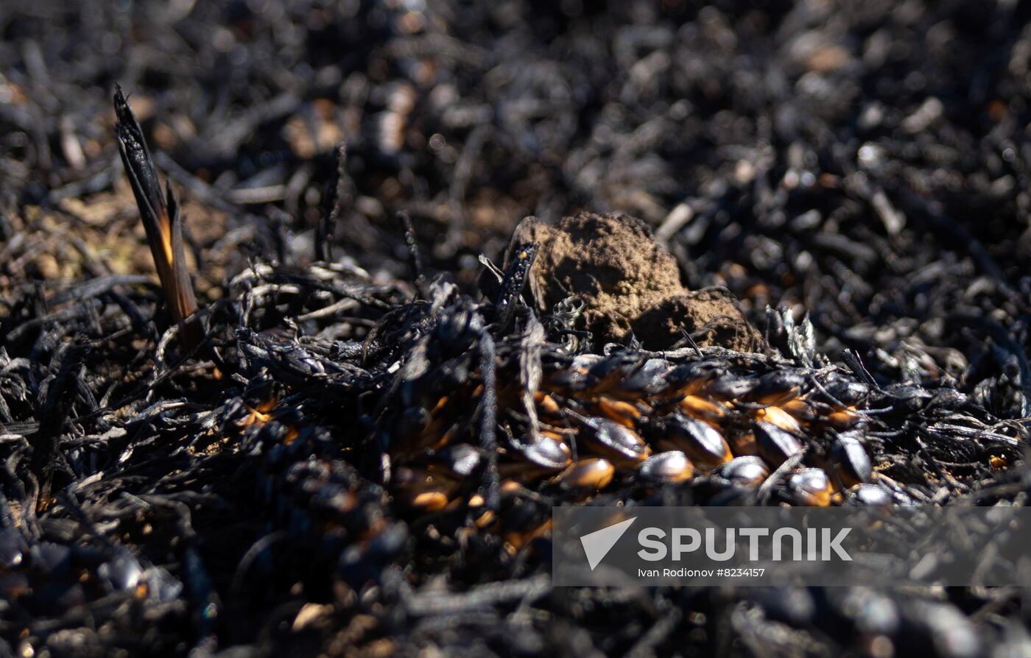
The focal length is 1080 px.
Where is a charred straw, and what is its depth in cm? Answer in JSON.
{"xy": [157, 221], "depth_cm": 18.5}
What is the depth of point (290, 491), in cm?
15.1
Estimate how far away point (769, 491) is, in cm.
15.4
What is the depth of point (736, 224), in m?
0.254
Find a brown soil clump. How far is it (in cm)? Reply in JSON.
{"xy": [627, 284], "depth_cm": 18.8}
